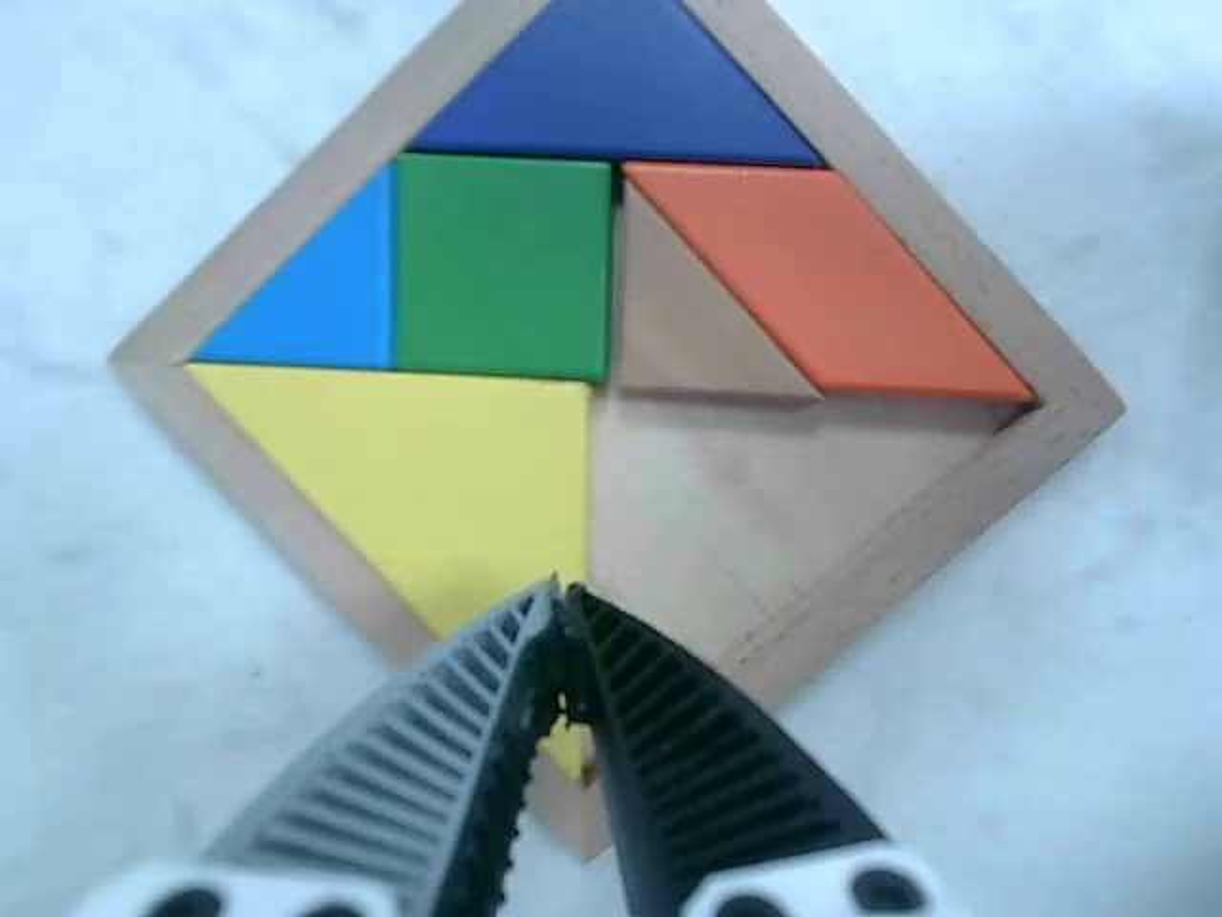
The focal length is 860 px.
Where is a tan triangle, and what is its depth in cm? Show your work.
Pixel: (690, 339)
Edge pixels: (619, 382), (725, 288)
Size in pixels = sqrt((725 - 619)**2 + (382 - 288)**2) = 142 px
Actual size ~ 2.3 cm
Distance = focal length * actual size / size in pixels = 860 * 2.3 / 142 = 13.9 cm
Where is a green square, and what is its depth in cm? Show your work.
Pixel: (503, 237)
Edge pixels: (497, 373), (506, 159)
Size in pixels = sqrt((506 - 497)**2 + (373 - 159)**2) = 214 px
Actual size ~ 3.4 cm
Distance = focal length * actual size / size in pixels = 860 * 3.4 / 214 = 13.7 cm
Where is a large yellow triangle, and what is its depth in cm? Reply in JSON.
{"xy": [451, 478], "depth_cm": 14.5}
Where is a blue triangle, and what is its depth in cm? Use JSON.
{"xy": [617, 81], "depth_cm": 13.8}
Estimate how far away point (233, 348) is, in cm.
14.5
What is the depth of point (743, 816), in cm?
8.5
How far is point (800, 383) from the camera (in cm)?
14.1
